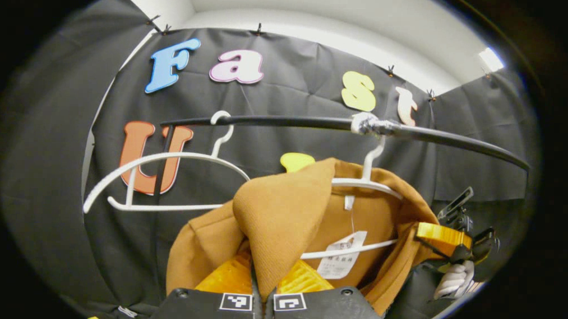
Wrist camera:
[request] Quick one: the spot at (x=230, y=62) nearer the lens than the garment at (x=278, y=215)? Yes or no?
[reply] No.
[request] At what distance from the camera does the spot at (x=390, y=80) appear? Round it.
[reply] 75 centimetres.
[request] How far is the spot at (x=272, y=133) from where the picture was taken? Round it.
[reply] 60 centimetres.
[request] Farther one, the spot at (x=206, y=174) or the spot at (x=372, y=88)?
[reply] The spot at (x=372, y=88).
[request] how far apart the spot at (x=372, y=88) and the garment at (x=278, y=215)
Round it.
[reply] 84 centimetres.
